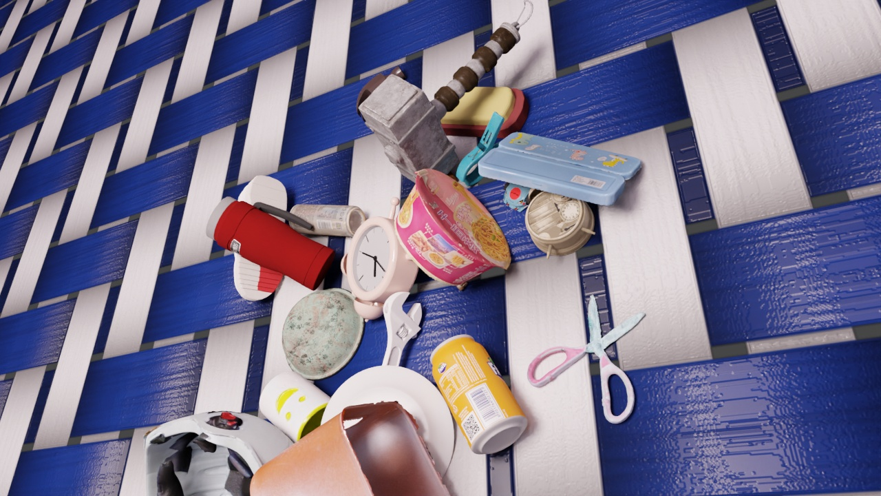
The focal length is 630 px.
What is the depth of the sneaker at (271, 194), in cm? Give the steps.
Edges: (264, 175), (256, 300)
Physical span parallel to the image plane ≈ 23.0 cm
Span in the image = √((264 − 256)² + (300 − 175)²) = 125 px
Depth = focal length × physical span ÷ span in the image = 630 × 23.0 ÷ 125 = 115.9 cm
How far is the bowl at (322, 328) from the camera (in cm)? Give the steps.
Edges: (323, 289), (322, 378)
Physical span parallel to the image plane ≈ 14.4 cm
Span in the image = √((323 − 322)² + (378 − 289)²) = 89 px
Depth = focal length × physical span ÷ span in the image = 630 × 14.4 ÷ 89 = 101.9 cm
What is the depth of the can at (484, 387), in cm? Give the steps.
Edges: (446, 340), (506, 447)
Physical span parallel to the image plane ≈ 15.9 cm
Span in the image = √((506 − 446)² + (447 − 340)²) = 123 px
Depth = focal length × physical span ÷ span in the image = 630 × 15.9 ÷ 123 = 81.4 cm
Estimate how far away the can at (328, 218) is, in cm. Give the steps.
Edges: (290, 212), (365, 214)
Physical span parallel to the image plane ≈ 13.1 cm
Span in the image = √((365 − 290)² + (214 − 212)²) = 75 px
Depth = focal length × physical span ÷ span in the image = 630 × 13.1 ÷ 75 = 110.0 cm
